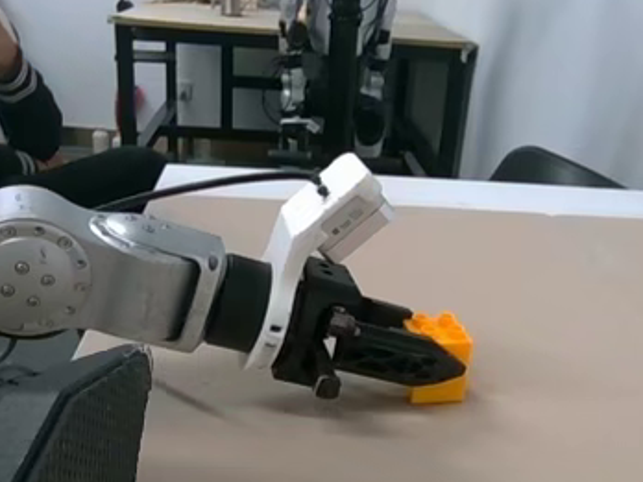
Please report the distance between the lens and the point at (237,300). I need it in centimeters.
34.3 cm
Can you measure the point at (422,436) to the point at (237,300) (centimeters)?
11.7 cm
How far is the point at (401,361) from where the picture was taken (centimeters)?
36.0 cm
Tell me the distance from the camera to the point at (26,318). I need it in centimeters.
30.6 cm
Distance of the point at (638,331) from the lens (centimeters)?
49.7 cm
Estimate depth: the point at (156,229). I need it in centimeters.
33.7 cm
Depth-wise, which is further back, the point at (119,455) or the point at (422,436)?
the point at (422,436)
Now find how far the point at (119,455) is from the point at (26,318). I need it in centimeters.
24.1 cm
